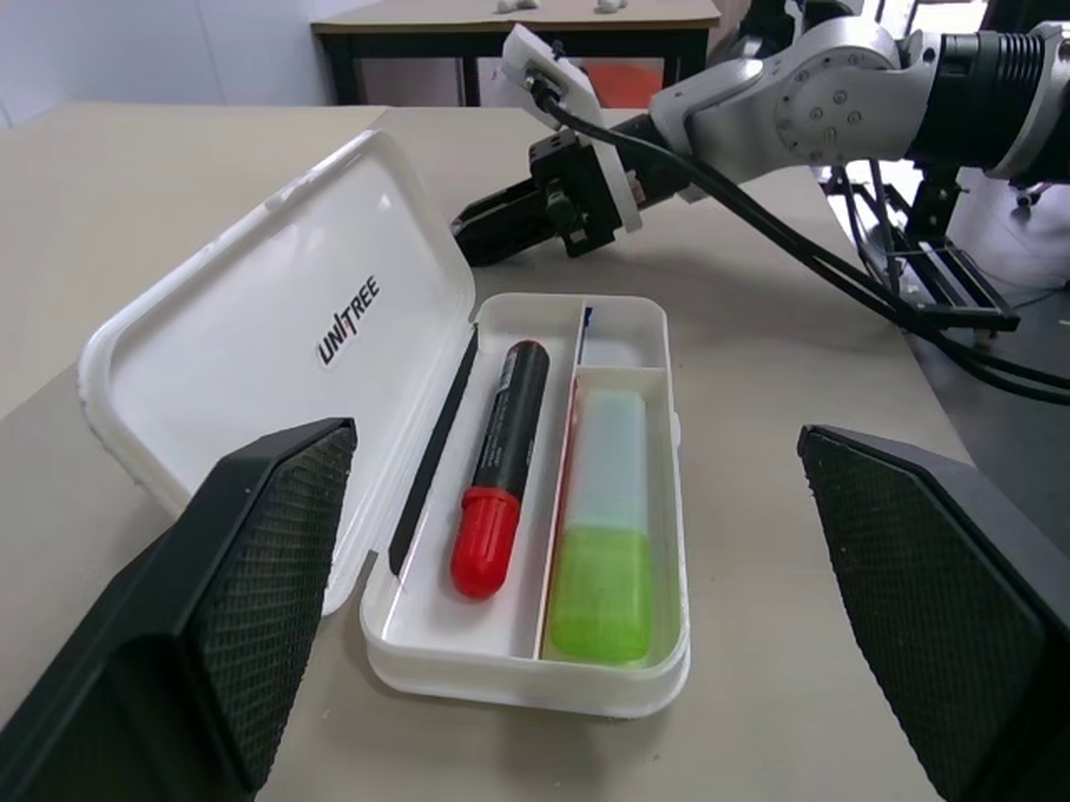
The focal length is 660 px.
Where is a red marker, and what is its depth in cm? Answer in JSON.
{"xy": [499, 473], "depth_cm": 21.0}
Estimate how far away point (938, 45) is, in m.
0.270
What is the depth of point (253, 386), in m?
0.163
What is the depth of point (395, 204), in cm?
25.7
